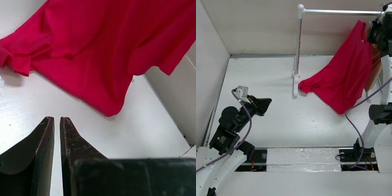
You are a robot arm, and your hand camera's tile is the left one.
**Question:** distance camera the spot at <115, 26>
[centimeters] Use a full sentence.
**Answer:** Looking through the camera, the spot at <115, 26> is about 62.0 cm away.

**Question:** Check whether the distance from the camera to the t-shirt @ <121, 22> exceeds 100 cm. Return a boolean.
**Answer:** False

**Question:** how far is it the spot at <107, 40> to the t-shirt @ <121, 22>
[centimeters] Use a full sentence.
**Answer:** The spot at <107, 40> and the t-shirt @ <121, 22> sit about 6.0 cm from each other.

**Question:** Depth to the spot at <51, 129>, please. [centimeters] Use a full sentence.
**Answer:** The spot at <51, 129> lies at roughly 13.4 cm from the camera.

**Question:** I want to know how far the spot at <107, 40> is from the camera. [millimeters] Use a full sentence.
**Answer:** Along the camera's viewing axis, the spot at <107, 40> is 633 mm out.

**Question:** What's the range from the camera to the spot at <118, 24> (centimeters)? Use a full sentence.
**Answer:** Relative to the camera, the spot at <118, 24> sits at a depth of 60.9 cm.

